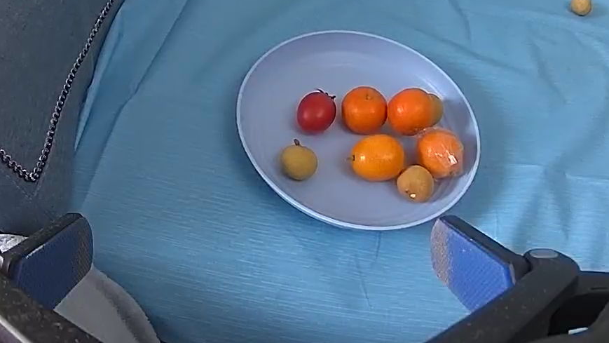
Would it be a mistake to say the golden-brown round fruit @ column 378, row 155 is bigger than the pale blue plate @ column 336, row 63?
Yes.

Would cropping away the right half of the photo leave the small round yellow-brown fruit @ column 413, row 183 in it?
No.

If a short strip of tape had to go all the way around its width, which is it more likely to reach around, the pale blue plate @ column 336, row 63 or the golden-brown round fruit @ column 378, row 155?
The golden-brown round fruit.

